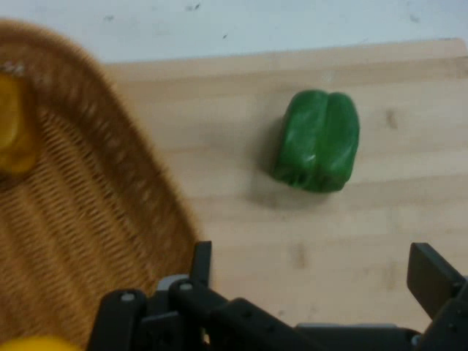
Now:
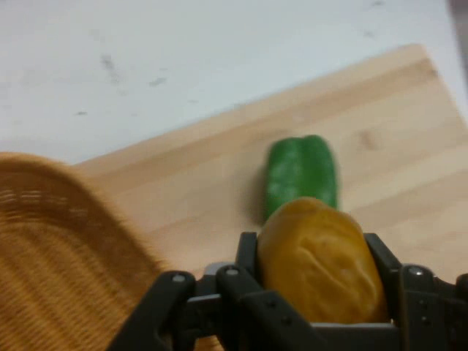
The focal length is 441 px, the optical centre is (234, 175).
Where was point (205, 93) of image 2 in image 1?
[241, 33]
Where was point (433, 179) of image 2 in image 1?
[446, 172]
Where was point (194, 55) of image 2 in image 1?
out of view
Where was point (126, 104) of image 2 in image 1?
[159, 21]
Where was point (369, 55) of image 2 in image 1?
[413, 39]
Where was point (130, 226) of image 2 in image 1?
[140, 129]
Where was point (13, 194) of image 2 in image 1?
[24, 70]
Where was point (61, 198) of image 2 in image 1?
[74, 89]
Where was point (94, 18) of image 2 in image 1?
out of view
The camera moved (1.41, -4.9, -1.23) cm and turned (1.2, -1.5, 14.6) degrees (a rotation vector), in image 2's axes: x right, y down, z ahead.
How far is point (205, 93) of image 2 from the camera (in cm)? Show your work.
In image 1: (241, 33)
Lens distortion: small
Without the rotation = (241, 33) rotated by (-1.2, 1.5, -14.6) degrees = (218, 44)
Shift in y = 44 - 93 = -49 px
Pixels from centre = 44 - 175 = -131 px
Depth = (focal length · move down - pixels from centre · move ahead) / shift = (441 · (-4.9) - (-131) · (-1.23)) / (-49) = (-2160.9 - 161.13) / (-49) = -2322.03 / (-49) = 47.4 cm
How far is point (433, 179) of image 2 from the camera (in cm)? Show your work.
In image 1: (446, 172)
Lens distortion: small
Without the rotation = (446, 172) rotated by (-1.2, 1.5, -14.6) degrees = (453, 126)
Shift in y = 126 - 179 = -53 px
Pixels from centre = 126 - 175 = -49 px
Depth = (focal length · move down - pixels from centre · move ahead) / shift = (441 · (-4.9) - (-49) · (-1.23)) / (-53) = (-2160.9 - 60.27) / (-53) = -2221.17 / (-53) = 41.9 cm
